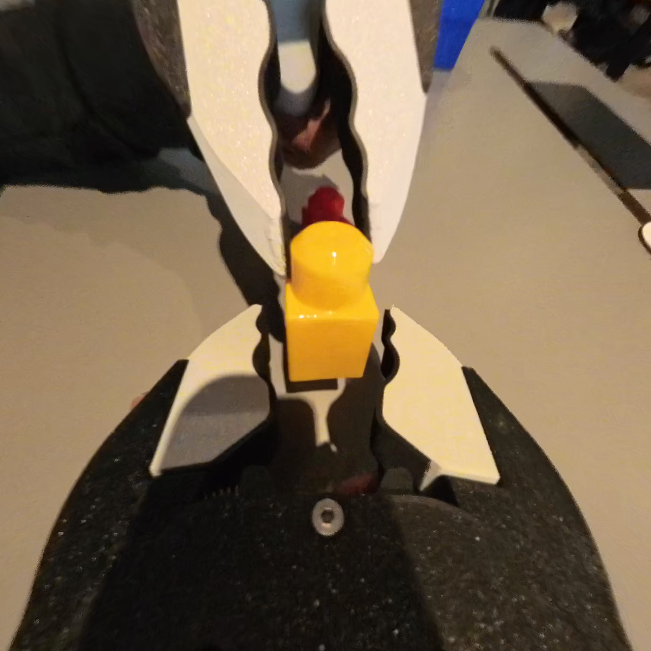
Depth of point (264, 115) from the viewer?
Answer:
~8.4 cm
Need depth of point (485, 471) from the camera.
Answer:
~6.0 cm
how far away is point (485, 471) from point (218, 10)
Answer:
~14.4 cm
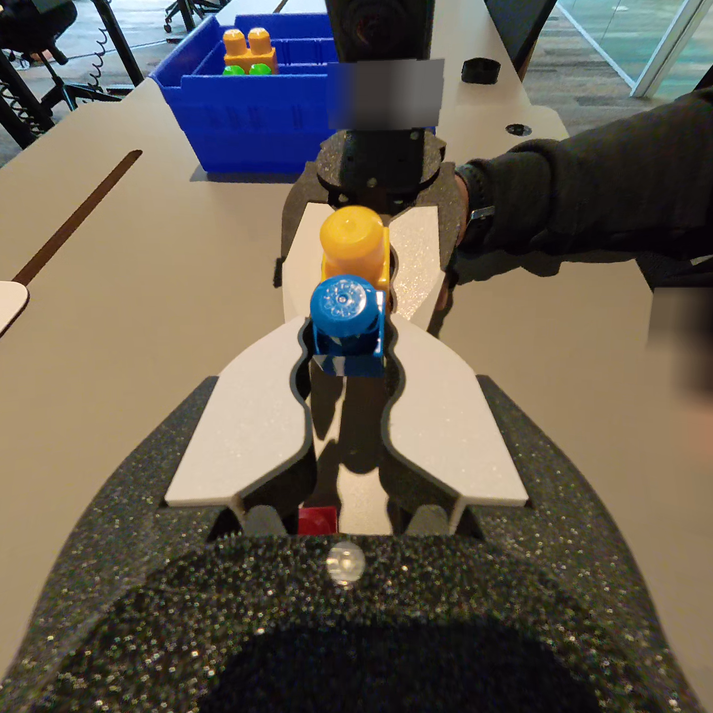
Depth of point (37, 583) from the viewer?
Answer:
~18.0 cm
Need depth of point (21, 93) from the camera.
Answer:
~158.6 cm
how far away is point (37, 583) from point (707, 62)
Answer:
~414.6 cm
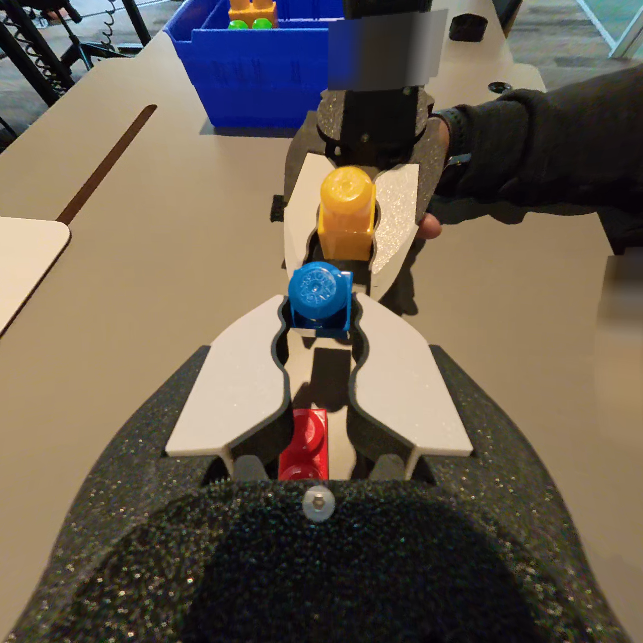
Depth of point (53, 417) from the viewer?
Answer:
~21.5 cm
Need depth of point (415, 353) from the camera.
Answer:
~9.2 cm
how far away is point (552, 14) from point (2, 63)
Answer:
~483.5 cm
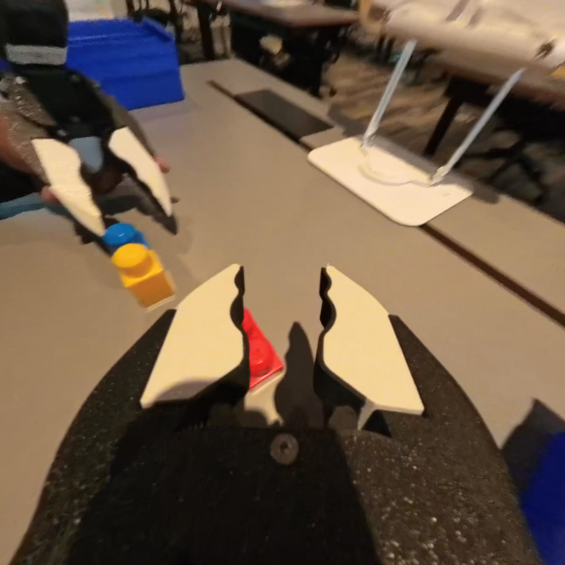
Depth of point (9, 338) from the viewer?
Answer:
~21.0 cm
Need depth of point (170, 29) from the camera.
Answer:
~333.2 cm
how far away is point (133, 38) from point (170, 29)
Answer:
~426.5 cm
